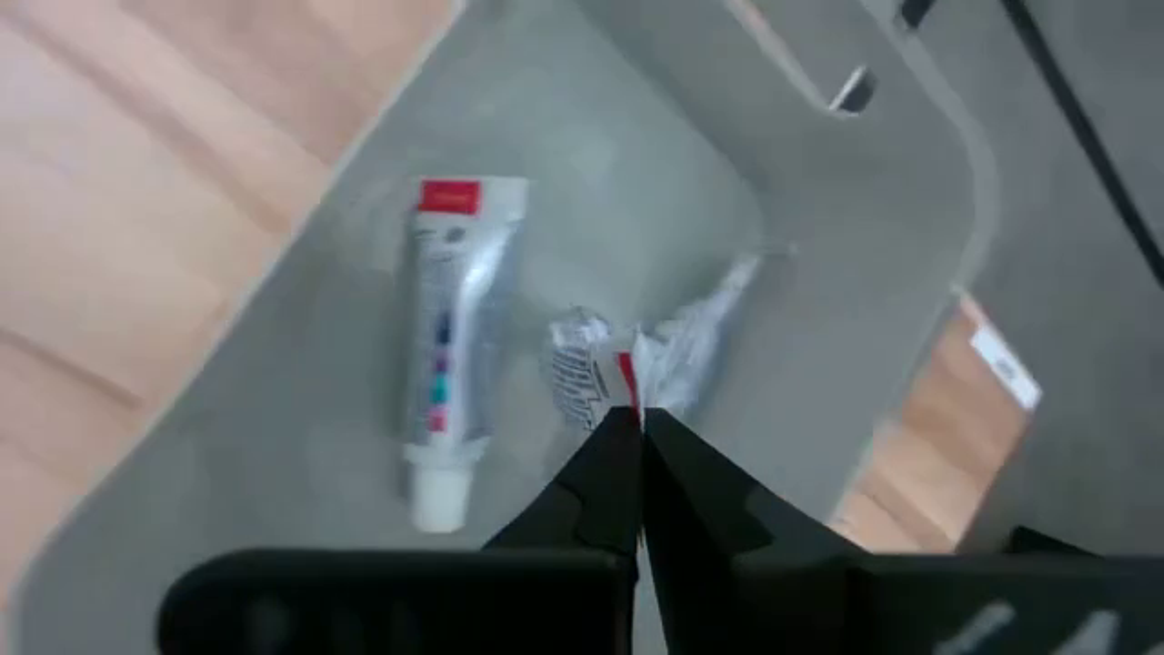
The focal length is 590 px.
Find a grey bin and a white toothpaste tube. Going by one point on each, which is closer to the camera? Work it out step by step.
Grey bin: pixel (697, 144), depth ≈ 20.7 cm
White toothpaste tube: pixel (470, 208), depth ≈ 16.1 cm
Comparison: 16.1 < 20.7
Closer: white toothpaste tube
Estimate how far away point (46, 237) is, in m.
0.141
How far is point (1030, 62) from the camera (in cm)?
134.4
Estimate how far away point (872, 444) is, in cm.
15.0
